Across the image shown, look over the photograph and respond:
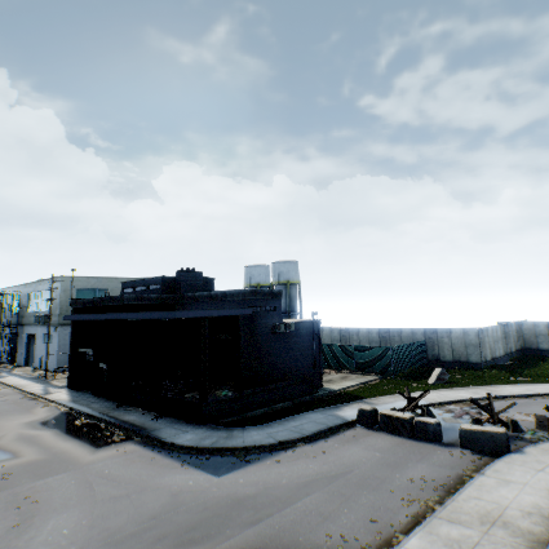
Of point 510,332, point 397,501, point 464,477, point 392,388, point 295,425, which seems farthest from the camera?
point 510,332

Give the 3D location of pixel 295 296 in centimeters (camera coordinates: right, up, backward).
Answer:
(311, -301, -6186)

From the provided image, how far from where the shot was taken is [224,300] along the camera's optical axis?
28009 mm

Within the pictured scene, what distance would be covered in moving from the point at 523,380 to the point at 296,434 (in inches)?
809

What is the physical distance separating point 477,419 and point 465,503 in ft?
27.9

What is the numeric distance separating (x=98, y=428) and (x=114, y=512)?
1088cm

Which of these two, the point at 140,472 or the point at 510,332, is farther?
the point at 510,332

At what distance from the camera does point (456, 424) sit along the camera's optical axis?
21805mm

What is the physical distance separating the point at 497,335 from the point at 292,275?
2872cm

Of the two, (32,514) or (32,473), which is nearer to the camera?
(32,514)

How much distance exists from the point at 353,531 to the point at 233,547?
330 cm

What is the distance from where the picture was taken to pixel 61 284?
44.8 metres

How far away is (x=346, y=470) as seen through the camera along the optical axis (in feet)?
54.3

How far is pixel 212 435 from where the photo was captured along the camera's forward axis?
21.0 m

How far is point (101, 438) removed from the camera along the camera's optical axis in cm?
2204

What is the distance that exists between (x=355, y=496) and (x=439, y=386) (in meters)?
18.5

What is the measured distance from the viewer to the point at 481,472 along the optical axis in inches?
605

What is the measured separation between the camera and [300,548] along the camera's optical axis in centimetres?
1165

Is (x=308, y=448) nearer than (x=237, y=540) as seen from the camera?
No

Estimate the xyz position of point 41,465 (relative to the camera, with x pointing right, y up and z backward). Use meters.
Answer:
(-9.71, -7.88, -18.57)

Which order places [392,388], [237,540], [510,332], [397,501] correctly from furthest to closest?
[510,332] → [392,388] → [397,501] → [237,540]

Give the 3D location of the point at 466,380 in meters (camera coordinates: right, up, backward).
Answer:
(14.92, -8.03, -32.99)

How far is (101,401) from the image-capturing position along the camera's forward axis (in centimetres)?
3011
